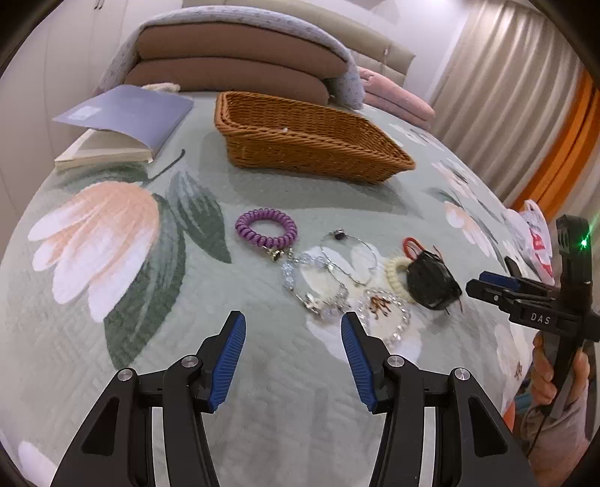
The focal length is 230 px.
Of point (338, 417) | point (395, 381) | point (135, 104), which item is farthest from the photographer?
point (135, 104)

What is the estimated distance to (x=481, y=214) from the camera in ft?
1.671

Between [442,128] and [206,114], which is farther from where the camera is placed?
[442,128]

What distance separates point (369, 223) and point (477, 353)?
21.6 centimetres

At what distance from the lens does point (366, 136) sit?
38.9cm

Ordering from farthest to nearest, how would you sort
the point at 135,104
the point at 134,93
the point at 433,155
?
the point at 433,155 > the point at 134,93 > the point at 135,104

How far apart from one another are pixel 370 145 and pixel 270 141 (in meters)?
0.249

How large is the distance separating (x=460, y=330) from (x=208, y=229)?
0.951 ft

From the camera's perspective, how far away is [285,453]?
0.104 m

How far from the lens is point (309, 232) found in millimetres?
229

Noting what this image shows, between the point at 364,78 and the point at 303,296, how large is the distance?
1.484 meters

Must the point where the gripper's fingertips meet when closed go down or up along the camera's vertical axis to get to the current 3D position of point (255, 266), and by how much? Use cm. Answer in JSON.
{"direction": "up", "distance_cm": 2.7}

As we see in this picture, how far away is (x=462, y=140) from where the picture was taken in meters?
1.478

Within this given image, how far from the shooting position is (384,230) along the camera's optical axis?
27.3 centimetres

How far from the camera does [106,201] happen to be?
0.177 metres

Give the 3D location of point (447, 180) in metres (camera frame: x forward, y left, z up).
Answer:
(0.570, -0.466, 0.232)

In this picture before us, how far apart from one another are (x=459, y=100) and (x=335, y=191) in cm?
227.9

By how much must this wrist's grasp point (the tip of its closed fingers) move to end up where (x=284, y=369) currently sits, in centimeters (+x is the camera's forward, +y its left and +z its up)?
(1.0, 0.7, -4.1)

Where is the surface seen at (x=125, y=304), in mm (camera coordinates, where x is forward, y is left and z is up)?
(131, 122, -35)

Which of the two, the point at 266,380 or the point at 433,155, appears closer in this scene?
the point at 266,380

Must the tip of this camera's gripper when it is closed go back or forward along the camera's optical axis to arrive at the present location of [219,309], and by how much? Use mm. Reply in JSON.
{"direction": "forward", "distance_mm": 24}

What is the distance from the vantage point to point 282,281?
0.606 feet

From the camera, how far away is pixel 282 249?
203mm

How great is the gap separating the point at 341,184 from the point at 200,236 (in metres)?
0.206

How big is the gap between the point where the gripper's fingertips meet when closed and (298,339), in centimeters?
3.7

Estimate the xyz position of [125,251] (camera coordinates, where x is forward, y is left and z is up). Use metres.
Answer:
(0.155, 0.141, 0.004)
